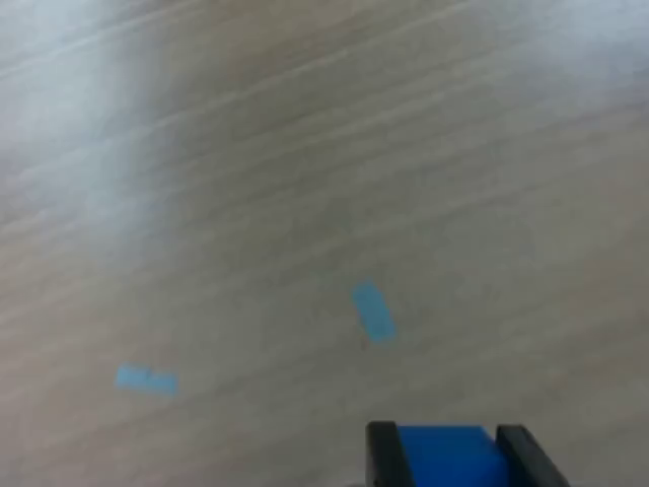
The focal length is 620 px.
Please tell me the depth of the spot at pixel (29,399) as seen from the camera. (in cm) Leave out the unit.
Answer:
24.5
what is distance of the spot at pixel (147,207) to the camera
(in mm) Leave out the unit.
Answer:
237
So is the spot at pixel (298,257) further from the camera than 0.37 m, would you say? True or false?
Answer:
false
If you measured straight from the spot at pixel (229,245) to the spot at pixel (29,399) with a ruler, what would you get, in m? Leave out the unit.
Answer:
0.099
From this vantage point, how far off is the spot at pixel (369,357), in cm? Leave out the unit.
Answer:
24.5
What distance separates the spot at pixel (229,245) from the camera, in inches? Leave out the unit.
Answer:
9.4
